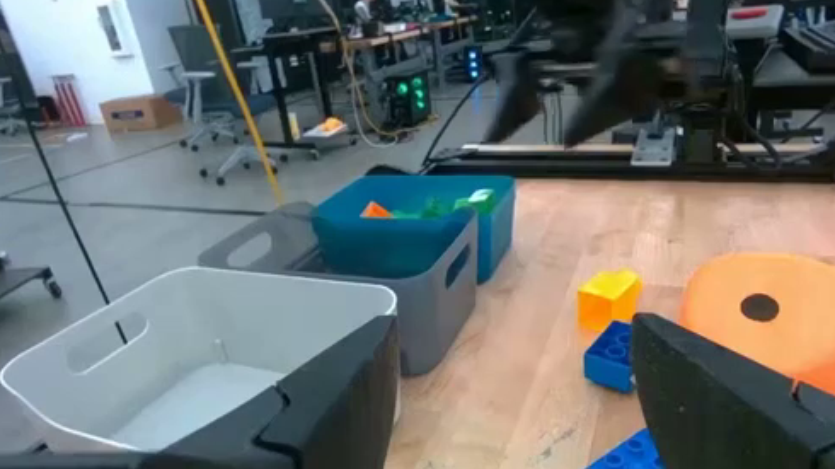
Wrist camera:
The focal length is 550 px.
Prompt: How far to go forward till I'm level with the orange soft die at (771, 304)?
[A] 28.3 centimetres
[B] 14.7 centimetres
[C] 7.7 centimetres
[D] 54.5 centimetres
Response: [B] 14.7 centimetres

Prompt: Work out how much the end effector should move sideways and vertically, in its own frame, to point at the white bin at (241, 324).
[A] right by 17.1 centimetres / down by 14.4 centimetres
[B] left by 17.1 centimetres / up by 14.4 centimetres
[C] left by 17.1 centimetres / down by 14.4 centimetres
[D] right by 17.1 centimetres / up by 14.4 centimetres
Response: [C] left by 17.1 centimetres / down by 14.4 centimetres

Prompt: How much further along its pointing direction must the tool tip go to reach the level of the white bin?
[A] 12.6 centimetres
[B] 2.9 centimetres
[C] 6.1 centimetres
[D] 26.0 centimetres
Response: [D] 26.0 centimetres

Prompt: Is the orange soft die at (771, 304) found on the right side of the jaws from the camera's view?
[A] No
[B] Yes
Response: [B] Yes

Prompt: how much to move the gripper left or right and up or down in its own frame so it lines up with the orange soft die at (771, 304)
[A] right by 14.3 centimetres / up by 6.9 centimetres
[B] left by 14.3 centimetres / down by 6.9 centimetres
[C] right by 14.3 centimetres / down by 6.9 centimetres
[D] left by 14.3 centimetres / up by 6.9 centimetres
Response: [C] right by 14.3 centimetres / down by 6.9 centimetres

